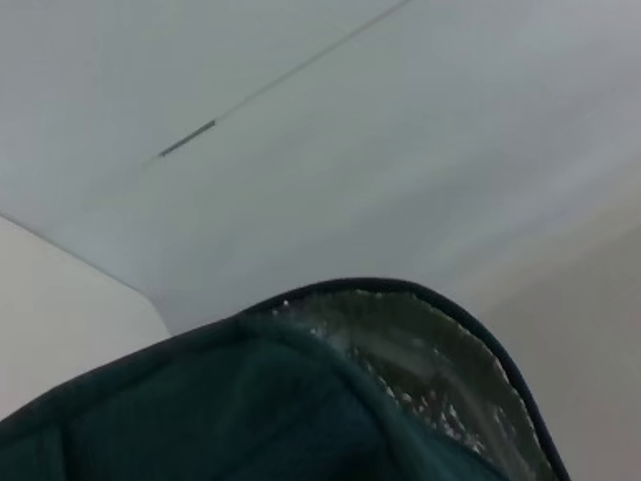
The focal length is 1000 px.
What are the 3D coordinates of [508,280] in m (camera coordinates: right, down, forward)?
(0.272, 0.057, 1.509)

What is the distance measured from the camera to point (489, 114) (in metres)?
0.879

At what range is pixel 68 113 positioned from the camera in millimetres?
564

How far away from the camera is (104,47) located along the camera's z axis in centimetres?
52.5

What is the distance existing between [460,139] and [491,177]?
0.146m

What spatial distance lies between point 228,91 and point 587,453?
3.811 feet

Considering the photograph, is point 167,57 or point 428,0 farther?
point 428,0

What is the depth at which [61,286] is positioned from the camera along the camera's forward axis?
67.4 centimetres

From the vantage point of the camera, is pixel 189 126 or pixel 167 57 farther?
pixel 189 126

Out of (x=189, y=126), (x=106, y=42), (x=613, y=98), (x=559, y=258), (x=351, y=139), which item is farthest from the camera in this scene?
(x=559, y=258)

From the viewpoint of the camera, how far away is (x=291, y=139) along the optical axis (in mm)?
732

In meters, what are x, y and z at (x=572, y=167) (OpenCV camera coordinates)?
(0.275, -0.081, 1.136)

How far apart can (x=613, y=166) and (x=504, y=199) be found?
17.3cm

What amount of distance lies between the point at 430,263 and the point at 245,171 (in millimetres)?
509

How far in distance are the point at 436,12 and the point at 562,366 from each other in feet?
3.477

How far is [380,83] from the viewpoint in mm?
723

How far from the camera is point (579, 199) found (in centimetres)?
128.3

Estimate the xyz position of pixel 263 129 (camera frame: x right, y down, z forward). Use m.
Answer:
(-0.039, -0.077, 0.697)

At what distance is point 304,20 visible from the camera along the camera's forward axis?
600 millimetres

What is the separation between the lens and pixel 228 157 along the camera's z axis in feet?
2.331

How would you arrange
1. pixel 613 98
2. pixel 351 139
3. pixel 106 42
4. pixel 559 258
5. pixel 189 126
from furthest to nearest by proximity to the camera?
pixel 559 258 > pixel 613 98 > pixel 351 139 > pixel 189 126 > pixel 106 42

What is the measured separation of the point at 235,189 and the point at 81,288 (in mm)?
139

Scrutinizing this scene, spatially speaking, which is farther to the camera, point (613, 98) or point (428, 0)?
point (613, 98)
